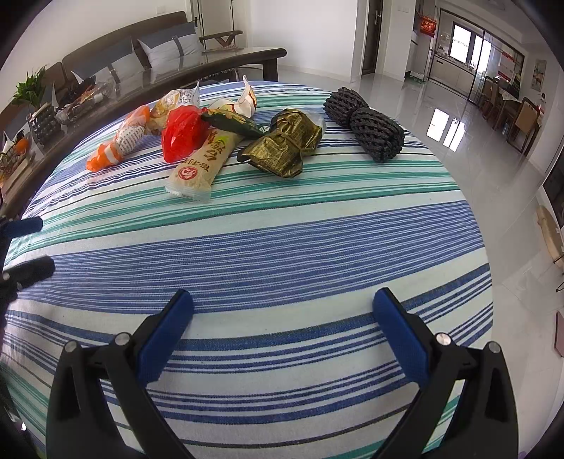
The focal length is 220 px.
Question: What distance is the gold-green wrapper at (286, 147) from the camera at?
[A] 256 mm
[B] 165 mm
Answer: [B]

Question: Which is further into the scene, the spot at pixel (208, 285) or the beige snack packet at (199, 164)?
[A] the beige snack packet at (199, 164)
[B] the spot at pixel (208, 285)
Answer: [A]

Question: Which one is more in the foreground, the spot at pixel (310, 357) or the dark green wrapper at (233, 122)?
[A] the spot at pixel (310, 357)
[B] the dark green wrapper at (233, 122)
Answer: [A]

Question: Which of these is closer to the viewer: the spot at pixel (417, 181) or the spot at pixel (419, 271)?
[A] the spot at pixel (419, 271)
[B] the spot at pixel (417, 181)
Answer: [A]

